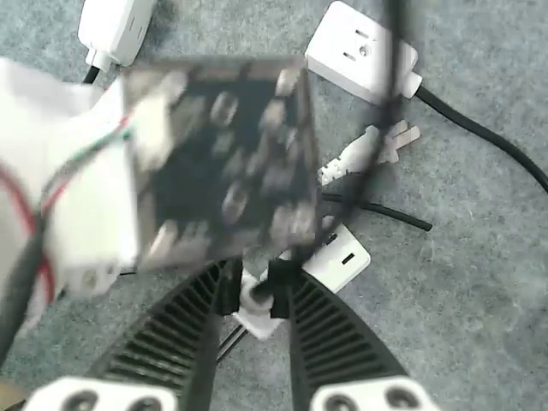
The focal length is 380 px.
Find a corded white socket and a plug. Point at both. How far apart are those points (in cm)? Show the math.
Corded white socket: at (347, 51), depth ≈ 18.3 cm
Plug: at (113, 27), depth ≈ 18.4 cm
Gap across the image ≈ 11.2 cm
Depth gap = 18.4 - 18.3 = 0.1 cm
Distance = sqrt(gap across the image^2 + depth gap^2) = sqrt(11.2^2 + 0.1^2) = 11.2 cm
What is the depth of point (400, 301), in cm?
19.7
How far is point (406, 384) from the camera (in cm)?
7.7
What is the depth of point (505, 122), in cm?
19.9
